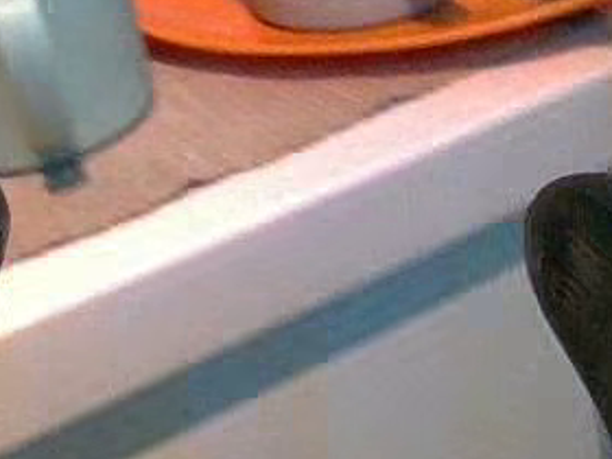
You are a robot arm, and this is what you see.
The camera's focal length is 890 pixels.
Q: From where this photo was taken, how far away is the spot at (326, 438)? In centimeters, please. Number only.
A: 31.4
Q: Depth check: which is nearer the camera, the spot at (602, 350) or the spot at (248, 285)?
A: spot at (602, 350)
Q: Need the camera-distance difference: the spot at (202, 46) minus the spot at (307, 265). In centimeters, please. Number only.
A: 5.0
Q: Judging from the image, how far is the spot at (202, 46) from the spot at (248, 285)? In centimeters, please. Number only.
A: 9.8
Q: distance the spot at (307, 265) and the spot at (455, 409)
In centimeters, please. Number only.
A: 12.2
